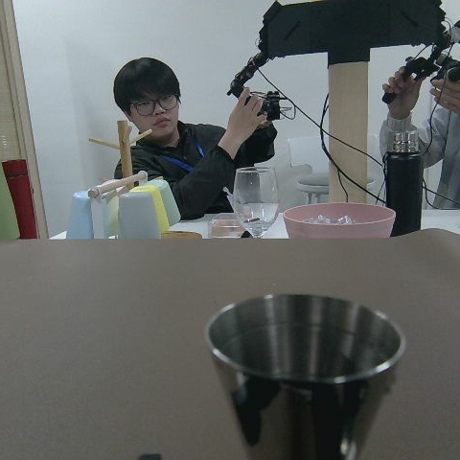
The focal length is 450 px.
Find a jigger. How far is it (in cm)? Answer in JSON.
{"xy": [304, 363], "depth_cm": 13.0}
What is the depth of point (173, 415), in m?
0.27
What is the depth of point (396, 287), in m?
0.44
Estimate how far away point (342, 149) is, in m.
1.15
